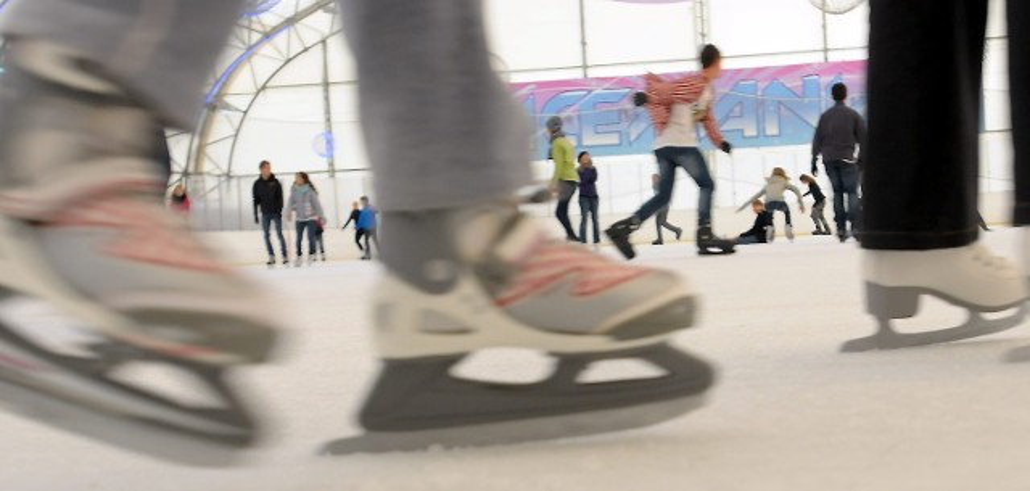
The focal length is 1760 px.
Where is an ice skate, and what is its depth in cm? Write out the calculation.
Location: (527, 317)
Edges: (324, 449), (694, 314)
Apparent span = sqrt((694 - 324)^2 + (449 - 314)^2) = 394 px
True span: about 30.4 cm
Distance from the camera = focal length * true span / apparent span = 1760 * 30.4 / 394 = 135.8 cm
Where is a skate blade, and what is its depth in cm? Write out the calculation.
Location: (519, 430)
Edges: (319, 453), (702, 404)
Apparent span = sqrt((702 - 319)^2 + (453 - 404)^2) = 386 px
True span: about 29.6 cm
Distance from the camera = focal length * true span / apparent span = 1760 * 29.6 / 386 = 135.0 cm
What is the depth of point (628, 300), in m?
1.358
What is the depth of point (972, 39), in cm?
153.9
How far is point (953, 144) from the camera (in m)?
1.529
